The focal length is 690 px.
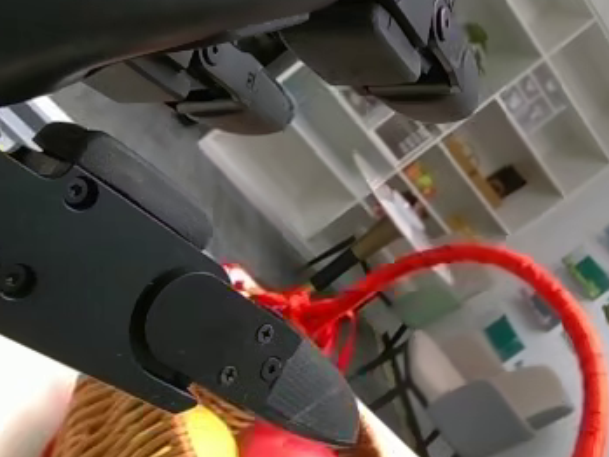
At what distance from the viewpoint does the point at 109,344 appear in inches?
3.79

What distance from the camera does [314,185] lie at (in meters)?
4.062

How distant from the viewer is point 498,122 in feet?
13.387

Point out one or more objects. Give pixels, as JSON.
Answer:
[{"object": "handle", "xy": [594, 377]}]

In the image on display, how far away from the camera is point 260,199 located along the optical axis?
3.868 metres

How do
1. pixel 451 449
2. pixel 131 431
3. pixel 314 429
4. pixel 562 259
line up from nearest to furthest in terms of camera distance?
pixel 314 429 → pixel 131 431 → pixel 451 449 → pixel 562 259

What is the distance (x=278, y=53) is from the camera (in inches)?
144.24

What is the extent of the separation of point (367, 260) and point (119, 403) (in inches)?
115.90

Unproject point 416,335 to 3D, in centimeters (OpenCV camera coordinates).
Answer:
(47.6, 45.2, 294.8)

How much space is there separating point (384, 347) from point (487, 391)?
86.0cm

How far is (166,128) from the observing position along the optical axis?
3191 mm

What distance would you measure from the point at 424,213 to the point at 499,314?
74.6cm

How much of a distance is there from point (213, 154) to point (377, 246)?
1.146 m

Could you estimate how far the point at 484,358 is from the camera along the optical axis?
3.243m

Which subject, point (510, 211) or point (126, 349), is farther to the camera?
point (510, 211)

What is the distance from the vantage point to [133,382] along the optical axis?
0.327ft

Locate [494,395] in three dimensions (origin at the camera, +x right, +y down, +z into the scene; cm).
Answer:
(74.0, 64.5, 268.8)

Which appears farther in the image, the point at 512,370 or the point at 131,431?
the point at 512,370
